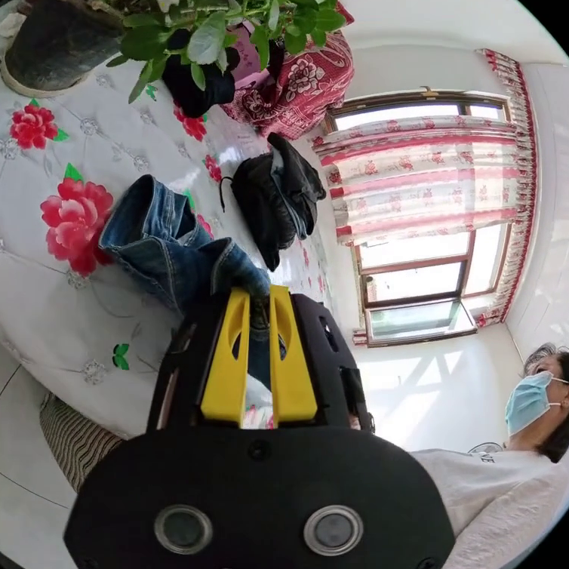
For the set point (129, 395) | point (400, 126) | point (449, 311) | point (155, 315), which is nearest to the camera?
point (129, 395)

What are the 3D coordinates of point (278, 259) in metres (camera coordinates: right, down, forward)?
(-0.024, -0.108, 0.930)

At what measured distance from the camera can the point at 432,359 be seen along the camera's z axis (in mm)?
2776

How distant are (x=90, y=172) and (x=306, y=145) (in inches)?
80.16

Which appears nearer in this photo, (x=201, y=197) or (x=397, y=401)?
(x=201, y=197)

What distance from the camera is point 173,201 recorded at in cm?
33.4

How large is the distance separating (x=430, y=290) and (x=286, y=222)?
3.354m

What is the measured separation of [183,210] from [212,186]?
236 mm

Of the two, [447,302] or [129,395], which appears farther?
[447,302]

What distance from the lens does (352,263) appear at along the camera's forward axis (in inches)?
102.94

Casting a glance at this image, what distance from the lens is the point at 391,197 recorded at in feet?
6.402

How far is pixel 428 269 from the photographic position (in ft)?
9.385

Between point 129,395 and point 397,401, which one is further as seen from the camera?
point 397,401

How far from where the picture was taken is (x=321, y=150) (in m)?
1.770

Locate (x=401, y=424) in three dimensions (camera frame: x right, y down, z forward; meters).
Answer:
(1.652, 1.894, 2.309)

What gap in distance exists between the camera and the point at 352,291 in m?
2.894

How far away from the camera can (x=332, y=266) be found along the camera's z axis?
2.685m

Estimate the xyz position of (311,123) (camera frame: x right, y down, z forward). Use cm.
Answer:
(26.3, -138.6, 152.9)

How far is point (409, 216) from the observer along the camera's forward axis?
2032mm

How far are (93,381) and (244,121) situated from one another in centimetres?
114.3

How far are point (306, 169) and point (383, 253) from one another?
241.4cm

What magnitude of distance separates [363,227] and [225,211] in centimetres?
197.9

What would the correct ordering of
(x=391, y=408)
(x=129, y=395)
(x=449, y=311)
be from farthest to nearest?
1. (x=449, y=311)
2. (x=391, y=408)
3. (x=129, y=395)
